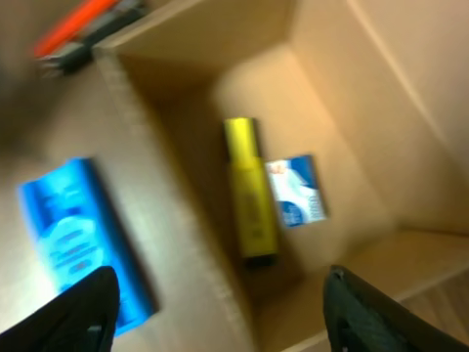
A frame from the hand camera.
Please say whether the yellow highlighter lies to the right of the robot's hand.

Yep.

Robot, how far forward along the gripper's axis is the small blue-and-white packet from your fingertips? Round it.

14 centimeters.

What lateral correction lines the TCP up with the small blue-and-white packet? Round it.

6 centimeters right.

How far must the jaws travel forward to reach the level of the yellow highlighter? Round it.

14 centimeters.

